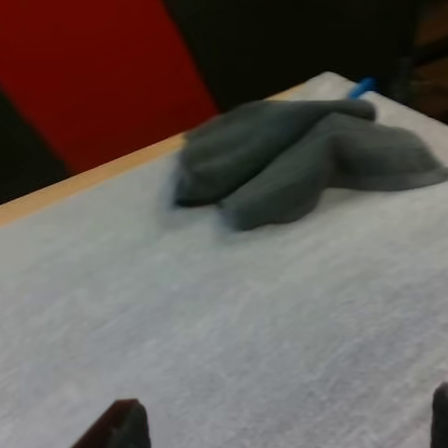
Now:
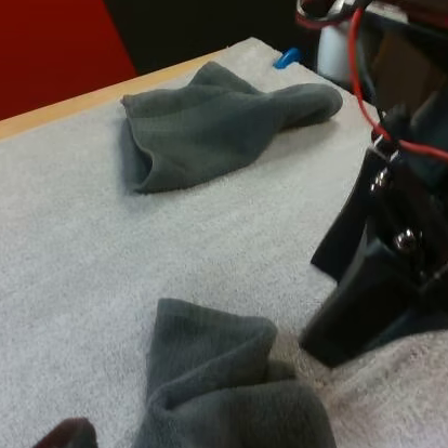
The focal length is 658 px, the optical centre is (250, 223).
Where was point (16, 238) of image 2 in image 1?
[109, 272]
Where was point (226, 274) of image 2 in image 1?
[303, 296]
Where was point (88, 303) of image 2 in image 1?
[174, 328]
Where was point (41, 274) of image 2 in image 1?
[132, 303]
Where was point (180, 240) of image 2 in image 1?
[258, 267]
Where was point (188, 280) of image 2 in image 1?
[267, 304]
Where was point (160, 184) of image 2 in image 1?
[238, 215]
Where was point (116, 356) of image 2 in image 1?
[201, 376]
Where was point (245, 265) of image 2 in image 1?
[321, 287]
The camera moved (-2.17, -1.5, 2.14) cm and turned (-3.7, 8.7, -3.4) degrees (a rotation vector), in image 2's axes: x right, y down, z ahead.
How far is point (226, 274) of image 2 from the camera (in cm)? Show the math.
In image 1: (303, 296)
Lens distortion: small
Corrected for the turn = (303, 296) rotated by (3.7, -8.7, 3.4) degrees = (200, 253)
Parallax in x = 200 - 226 = -26 px
Pixels from centre = 200 - 250 = -50 px
Depth = (focal length × move right - pixels from centre × move ahead) / parallax = (658 × (-2.17) - (-50) × 2.14) / (-26) = (-1427.86 - (-107)) / (-26) = -1320.86 / (-26) = 50.8 cm
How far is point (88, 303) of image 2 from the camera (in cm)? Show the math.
In image 1: (174, 328)
Lens distortion: small
Corrected for the turn = (174, 328) rotated by (3.7, -8.7, 3.4) degrees = (66, 279)
Parallax in y = 279 - 303 = -24 px
Pixels from centre = 279 - 223 = 56 px
Depth = (focal length × move down - pixels from centre × move ahead) / parallax = (658 × (-1.5) - 56 × 2.14) / (-24) = (-987 - 119.84) / (-24) = -1106.84 / (-24) = 46.1 cm
